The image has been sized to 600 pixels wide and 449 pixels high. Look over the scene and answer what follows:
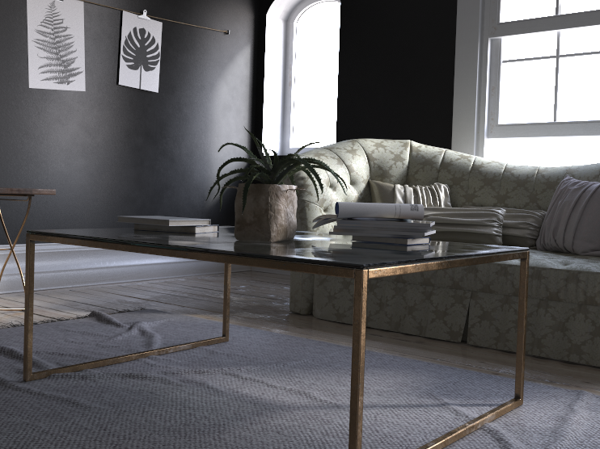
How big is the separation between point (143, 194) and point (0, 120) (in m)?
1.34

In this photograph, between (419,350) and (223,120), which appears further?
(223,120)

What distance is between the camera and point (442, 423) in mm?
2338

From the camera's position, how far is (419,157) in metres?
4.89

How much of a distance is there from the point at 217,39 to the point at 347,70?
1.18 meters

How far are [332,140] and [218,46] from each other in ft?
4.38

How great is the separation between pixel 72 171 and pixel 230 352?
2528 mm

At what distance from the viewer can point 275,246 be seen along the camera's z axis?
7.18ft

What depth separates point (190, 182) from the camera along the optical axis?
6.09 metres

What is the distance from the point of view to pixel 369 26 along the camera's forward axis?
235 inches

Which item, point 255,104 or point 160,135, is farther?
point 255,104

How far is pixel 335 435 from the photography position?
217 centimetres

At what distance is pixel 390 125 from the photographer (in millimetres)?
5849

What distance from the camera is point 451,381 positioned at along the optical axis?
2882 mm

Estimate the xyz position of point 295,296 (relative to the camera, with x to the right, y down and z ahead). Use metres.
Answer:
(-0.03, 0.44, 4.36)

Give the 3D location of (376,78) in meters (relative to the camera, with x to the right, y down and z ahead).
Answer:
(0.63, -1.20, 5.92)

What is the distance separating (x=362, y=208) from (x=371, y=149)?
243cm

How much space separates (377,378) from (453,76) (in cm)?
328

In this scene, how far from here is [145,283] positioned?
5.50 meters

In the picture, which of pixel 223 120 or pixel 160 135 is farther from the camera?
pixel 223 120

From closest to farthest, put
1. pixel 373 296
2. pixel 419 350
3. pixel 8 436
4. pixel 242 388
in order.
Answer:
pixel 8 436
pixel 242 388
pixel 419 350
pixel 373 296

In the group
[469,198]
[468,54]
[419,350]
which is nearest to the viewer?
[419,350]

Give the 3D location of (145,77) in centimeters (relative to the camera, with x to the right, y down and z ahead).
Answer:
(-122, -116, 561)
